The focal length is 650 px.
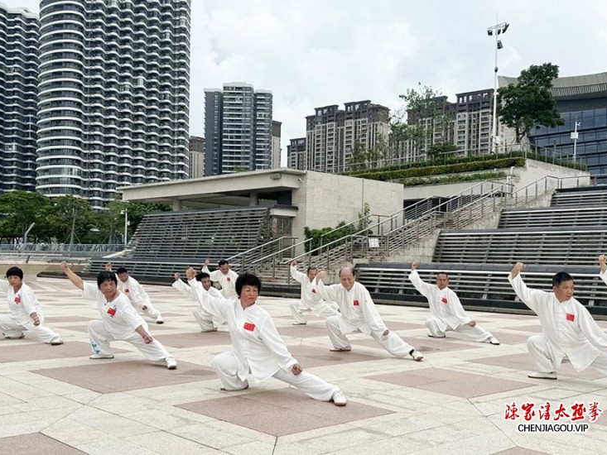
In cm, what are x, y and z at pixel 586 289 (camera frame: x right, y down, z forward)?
(736, 162, 1691)

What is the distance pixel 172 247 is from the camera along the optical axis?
3338cm

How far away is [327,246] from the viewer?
77.0ft

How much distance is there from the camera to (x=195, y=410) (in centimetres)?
580

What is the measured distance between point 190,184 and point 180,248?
455 centimetres

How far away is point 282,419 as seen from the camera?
18.2 ft

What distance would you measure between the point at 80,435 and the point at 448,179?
34.4 metres

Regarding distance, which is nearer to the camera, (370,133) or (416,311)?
(416,311)

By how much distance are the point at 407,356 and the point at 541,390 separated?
2.47m

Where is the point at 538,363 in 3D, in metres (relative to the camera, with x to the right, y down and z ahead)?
(2.76, 1.60, 7.63)

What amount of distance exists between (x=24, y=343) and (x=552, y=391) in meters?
7.61

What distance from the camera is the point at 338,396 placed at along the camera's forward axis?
6103mm

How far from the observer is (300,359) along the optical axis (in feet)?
29.1

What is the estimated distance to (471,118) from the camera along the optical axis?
7740 cm

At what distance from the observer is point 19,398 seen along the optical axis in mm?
6164

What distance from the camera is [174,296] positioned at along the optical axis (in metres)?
21.9

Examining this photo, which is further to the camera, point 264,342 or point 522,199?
point 522,199

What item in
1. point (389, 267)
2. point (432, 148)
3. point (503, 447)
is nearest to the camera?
point (503, 447)

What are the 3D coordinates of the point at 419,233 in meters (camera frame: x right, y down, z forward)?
(4.64, 0.25, 25.99)

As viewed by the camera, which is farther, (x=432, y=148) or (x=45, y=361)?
(x=432, y=148)

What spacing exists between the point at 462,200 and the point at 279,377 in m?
27.3

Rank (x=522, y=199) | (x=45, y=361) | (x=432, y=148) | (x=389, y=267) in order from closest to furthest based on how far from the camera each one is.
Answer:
(x=45, y=361) → (x=389, y=267) → (x=522, y=199) → (x=432, y=148)

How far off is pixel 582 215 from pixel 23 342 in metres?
22.7
